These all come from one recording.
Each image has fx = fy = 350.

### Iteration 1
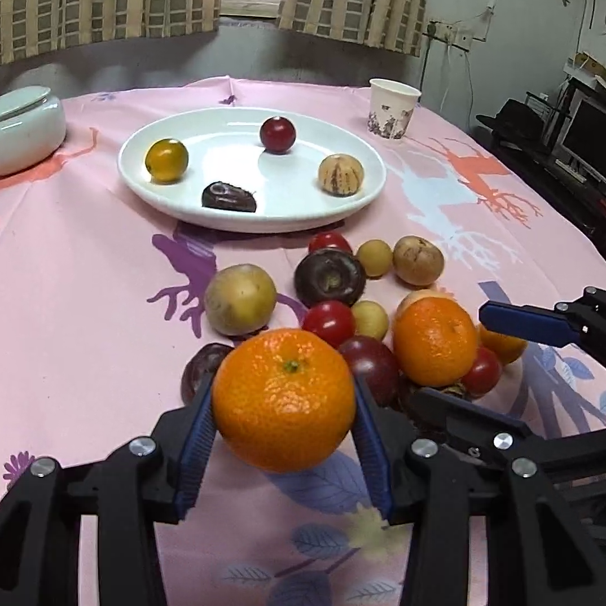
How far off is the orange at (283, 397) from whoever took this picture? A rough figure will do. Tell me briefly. Its depth is about 90 mm.

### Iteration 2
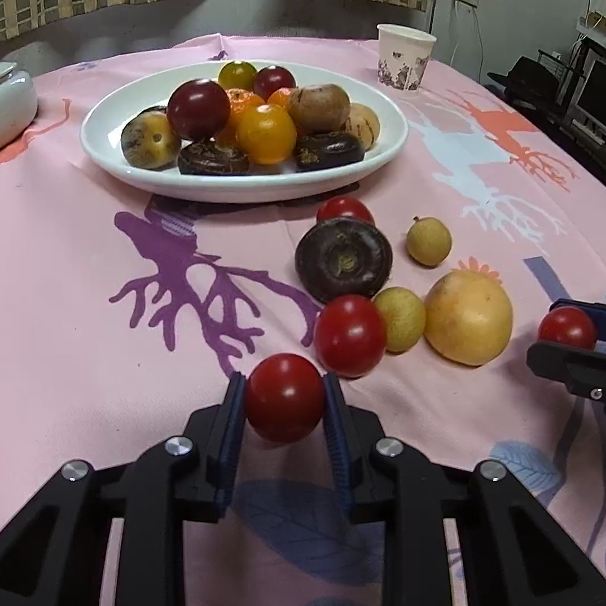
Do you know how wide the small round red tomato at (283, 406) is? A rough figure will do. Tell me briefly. I'd say 26 mm.
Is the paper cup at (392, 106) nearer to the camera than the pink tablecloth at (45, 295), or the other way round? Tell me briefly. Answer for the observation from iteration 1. The pink tablecloth sits closer.
